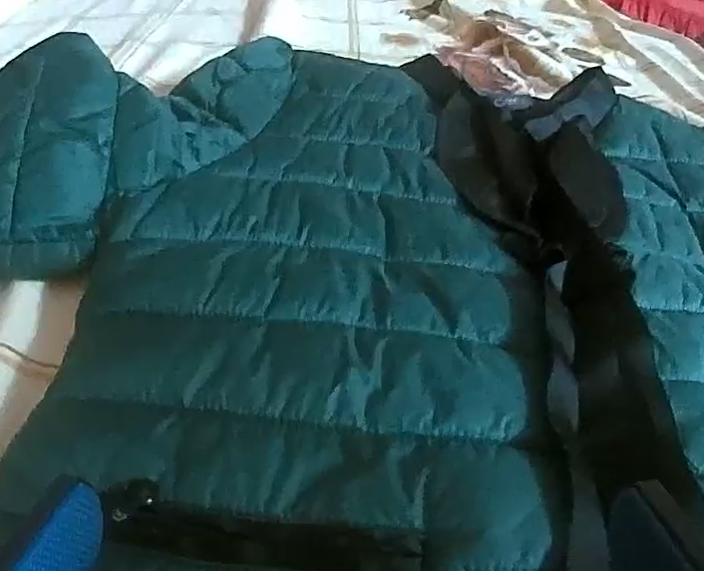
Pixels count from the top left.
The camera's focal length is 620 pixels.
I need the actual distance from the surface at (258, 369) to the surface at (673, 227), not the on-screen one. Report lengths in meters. 0.267
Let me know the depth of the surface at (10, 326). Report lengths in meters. 0.267
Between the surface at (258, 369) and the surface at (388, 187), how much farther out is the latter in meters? 0.097
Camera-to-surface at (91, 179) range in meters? 0.302
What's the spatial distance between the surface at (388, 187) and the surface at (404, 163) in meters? 0.025
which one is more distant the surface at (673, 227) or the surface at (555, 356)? surface at (673, 227)
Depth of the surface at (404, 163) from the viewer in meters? 0.343
